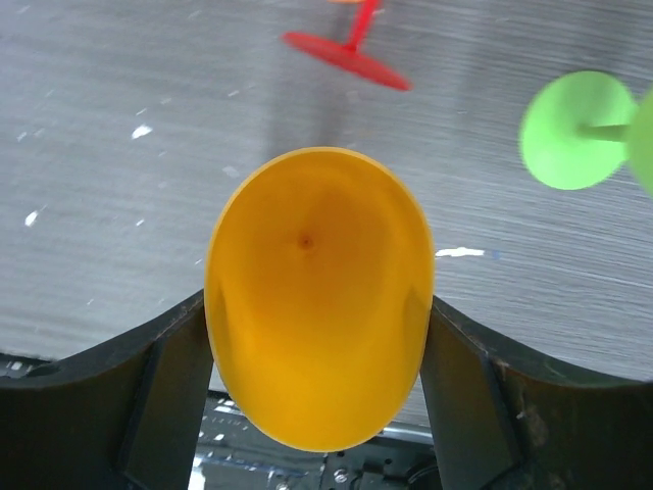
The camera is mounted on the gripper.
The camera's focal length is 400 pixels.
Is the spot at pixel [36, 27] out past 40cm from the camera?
nope
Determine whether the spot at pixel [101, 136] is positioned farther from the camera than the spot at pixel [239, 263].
yep
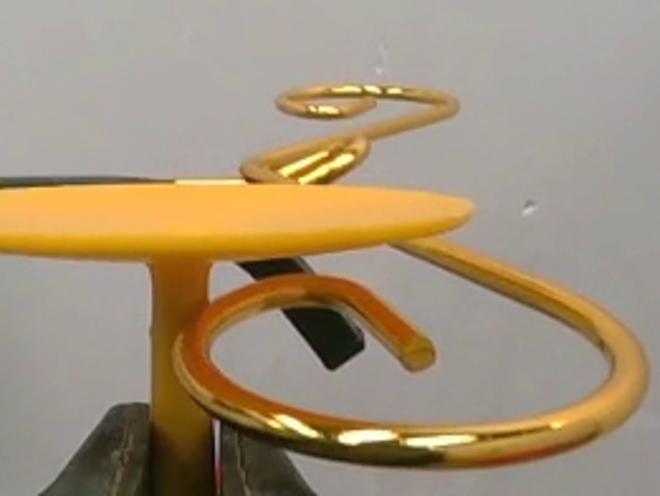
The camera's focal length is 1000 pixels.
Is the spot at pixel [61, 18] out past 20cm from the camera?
yep
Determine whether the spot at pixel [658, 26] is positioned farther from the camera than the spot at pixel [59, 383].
nope
